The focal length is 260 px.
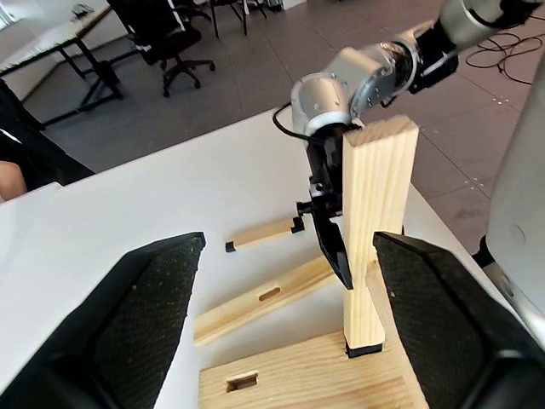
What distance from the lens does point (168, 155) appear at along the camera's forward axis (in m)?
0.61

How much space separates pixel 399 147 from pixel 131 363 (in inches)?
6.01

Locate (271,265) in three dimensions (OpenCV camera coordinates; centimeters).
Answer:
(-1.5, 6.3, 37.5)

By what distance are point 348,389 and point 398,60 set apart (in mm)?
341

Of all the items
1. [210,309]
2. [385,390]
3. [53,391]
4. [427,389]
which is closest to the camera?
[53,391]

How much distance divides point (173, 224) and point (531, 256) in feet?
1.59

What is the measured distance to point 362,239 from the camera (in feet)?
0.60

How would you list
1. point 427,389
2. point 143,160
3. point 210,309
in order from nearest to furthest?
point 427,389
point 210,309
point 143,160

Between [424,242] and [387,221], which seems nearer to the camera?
[424,242]

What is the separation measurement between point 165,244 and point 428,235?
353 millimetres

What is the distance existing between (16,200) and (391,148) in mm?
917

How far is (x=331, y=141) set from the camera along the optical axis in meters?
0.21

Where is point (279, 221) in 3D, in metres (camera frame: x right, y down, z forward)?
(-0.002, 0.000, 0.419)

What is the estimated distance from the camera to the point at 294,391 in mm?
261

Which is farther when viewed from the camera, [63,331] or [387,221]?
[387,221]

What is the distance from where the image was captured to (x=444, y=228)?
13.56 inches

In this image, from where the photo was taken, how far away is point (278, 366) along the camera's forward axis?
279 millimetres

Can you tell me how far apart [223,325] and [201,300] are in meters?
0.07

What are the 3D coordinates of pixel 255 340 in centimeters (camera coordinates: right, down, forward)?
(-3.2, 14.5, 31.8)

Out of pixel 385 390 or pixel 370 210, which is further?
pixel 385 390

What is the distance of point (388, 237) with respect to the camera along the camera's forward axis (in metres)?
0.09

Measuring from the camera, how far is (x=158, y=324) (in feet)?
0.22

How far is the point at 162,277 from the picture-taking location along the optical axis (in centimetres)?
7.1
